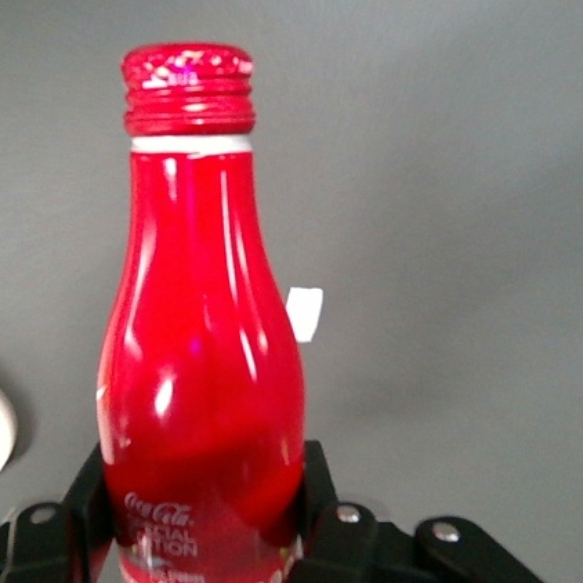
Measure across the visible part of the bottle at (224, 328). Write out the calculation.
Physical span ≈ 3.9 cm
Edge pixels: (108, 328), (290, 328)
Span in pixels = 290 - 108 = 182 px
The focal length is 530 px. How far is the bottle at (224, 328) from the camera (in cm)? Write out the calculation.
Depth = focal length * physical span / span in pixels = 530 * 3.9 / 182 = 11.4 cm
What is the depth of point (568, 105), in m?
0.26
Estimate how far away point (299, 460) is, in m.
0.12
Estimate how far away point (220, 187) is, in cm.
10.1
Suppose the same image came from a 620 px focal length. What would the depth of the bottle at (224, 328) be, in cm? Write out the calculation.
Depth = focal length * physical span / span in pixels = 620 * 3.9 / 182 = 13.3 cm
